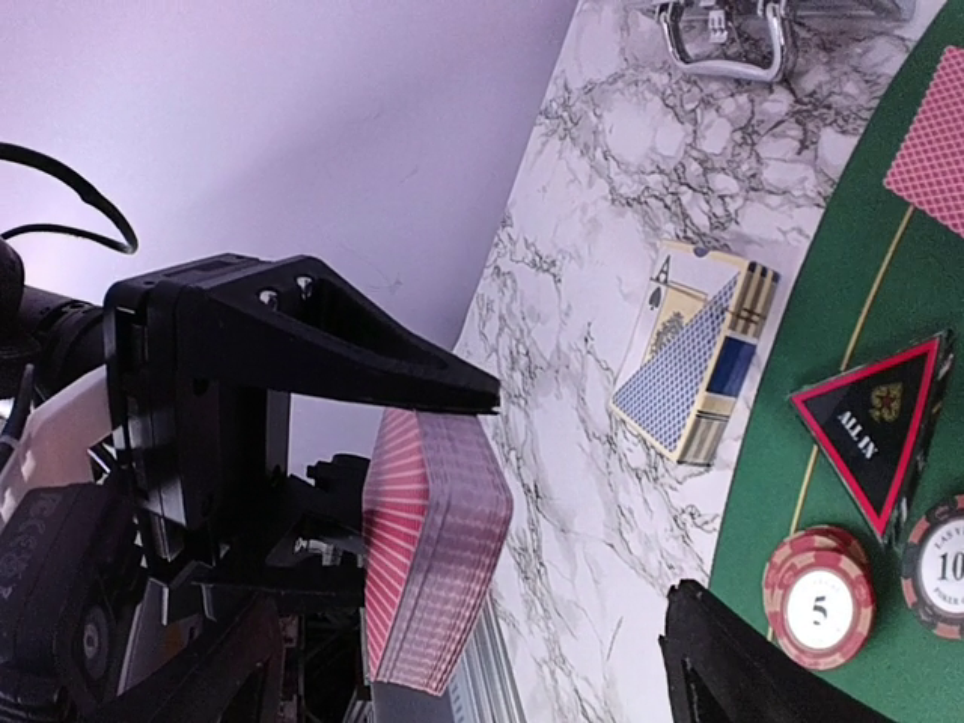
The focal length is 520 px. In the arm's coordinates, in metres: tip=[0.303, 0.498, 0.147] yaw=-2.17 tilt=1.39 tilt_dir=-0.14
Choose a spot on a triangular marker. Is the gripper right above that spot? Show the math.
Triangular marker: pixel (868, 414)
Spot straight below the gripper: (475, 620)
Gap right in the image ≈ 0.038 m
Gap up in the image ≈ 0.047 m
Image right, in the arm's axes = (cos(yaw), sin(yaw)) = (cos(-2.17), sin(-2.17)) = (-0.564, -0.826)
Image up, in the arm's axes = (-sin(yaw), cos(yaw)) = (0.826, -0.564)
Move = gap right · image right + gap up · image up = 0.038 · (-0.564, -0.826) + 0.047 · (0.826, -0.564) = (0.017, -0.058) m
New position = tip + move = (0.303, 0.498) + (0.017, -0.058) = (0.320, 0.440) m
Distance to move = √(0.017² + (-0.058)²) = 0.060 m
Lined up (within 0.02 m)? 0.060 ≥ 0.02, so no
